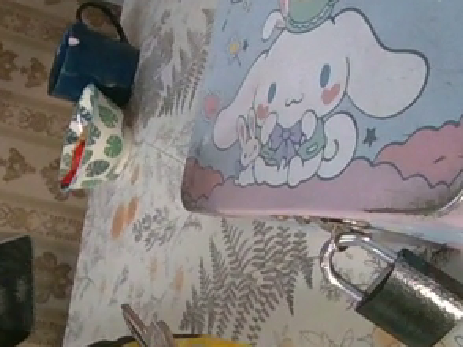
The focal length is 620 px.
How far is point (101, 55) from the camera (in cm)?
69.7
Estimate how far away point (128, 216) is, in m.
0.610
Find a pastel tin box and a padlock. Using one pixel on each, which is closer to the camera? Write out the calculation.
Pastel tin box: pixel (438, 63), depth ≈ 15.2 cm
Padlock: pixel (413, 300), depth ≈ 21.1 cm
Compare the depths: 15.2 < 21.1
Answer: pastel tin box
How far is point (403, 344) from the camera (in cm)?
23.9
